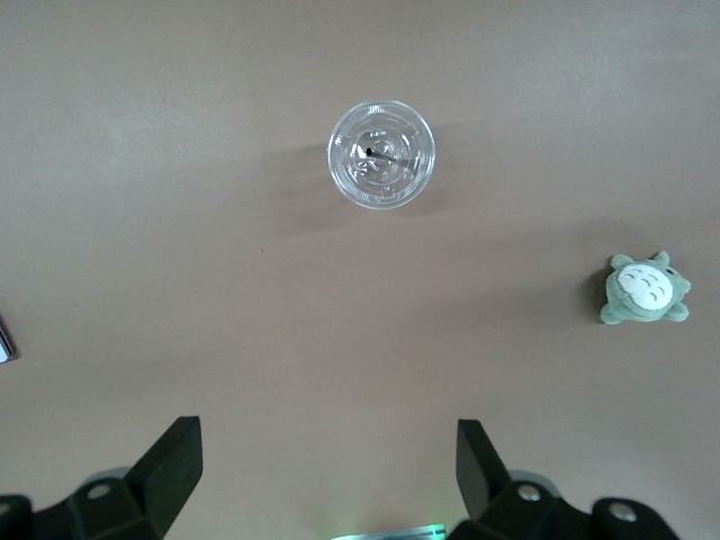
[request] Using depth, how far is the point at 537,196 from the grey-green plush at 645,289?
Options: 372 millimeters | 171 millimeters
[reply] 171 millimeters
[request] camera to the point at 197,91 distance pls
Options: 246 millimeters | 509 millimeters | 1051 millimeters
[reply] 509 millimeters
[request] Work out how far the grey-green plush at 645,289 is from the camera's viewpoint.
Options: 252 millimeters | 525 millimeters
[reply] 525 millimeters
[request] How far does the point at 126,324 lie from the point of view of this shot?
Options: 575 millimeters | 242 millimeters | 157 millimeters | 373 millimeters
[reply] 575 millimeters
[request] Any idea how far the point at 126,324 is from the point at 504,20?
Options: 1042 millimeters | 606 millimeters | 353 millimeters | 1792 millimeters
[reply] 606 millimeters
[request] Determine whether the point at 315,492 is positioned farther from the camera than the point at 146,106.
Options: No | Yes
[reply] Yes
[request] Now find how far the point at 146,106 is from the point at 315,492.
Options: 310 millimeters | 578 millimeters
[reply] 578 millimeters
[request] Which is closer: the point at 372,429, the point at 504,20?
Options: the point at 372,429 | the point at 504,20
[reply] the point at 504,20
